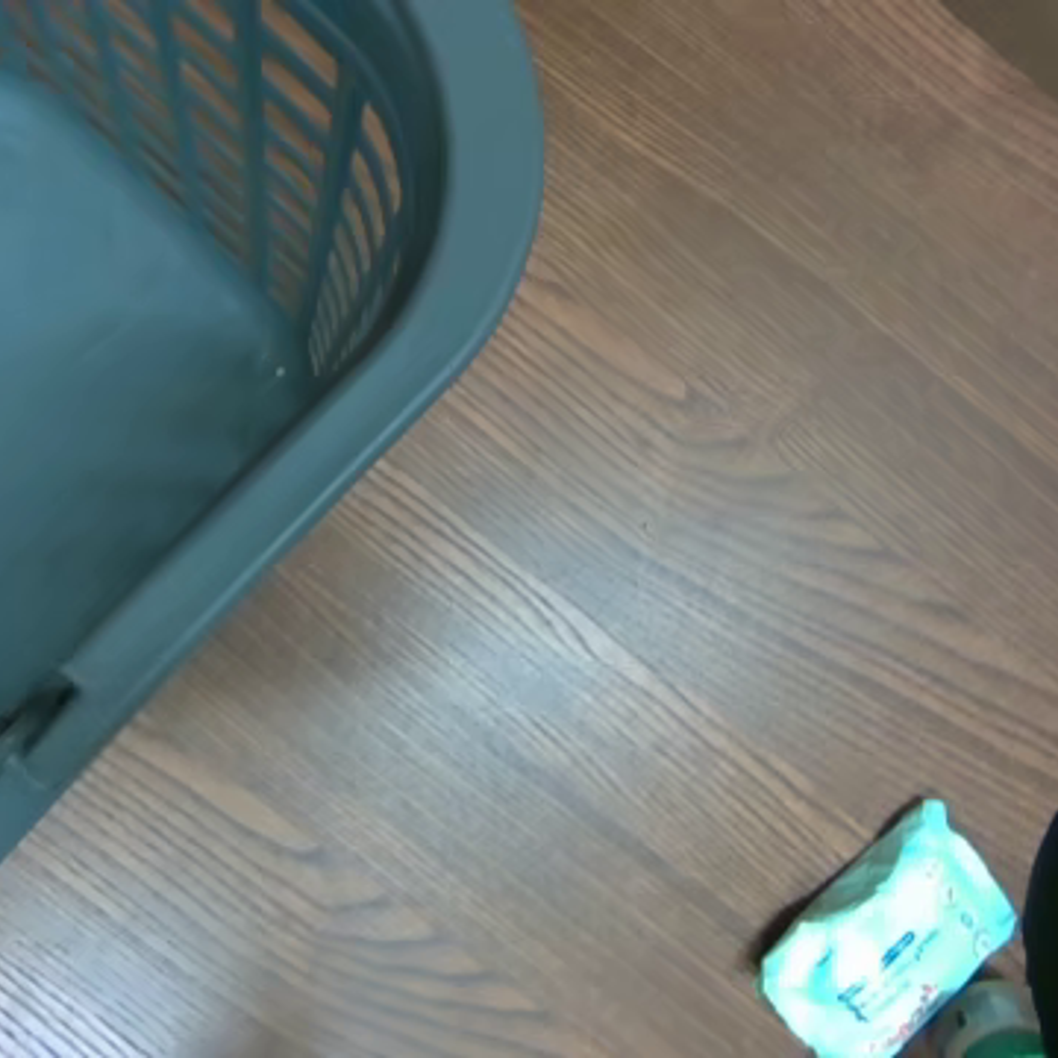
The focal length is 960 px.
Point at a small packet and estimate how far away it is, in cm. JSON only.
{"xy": [903, 927], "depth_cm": 44.8}
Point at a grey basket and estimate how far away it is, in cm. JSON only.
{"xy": [10, 280], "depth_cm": 43.5}
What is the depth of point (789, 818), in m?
0.472
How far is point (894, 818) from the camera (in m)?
0.478
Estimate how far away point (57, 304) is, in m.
0.437
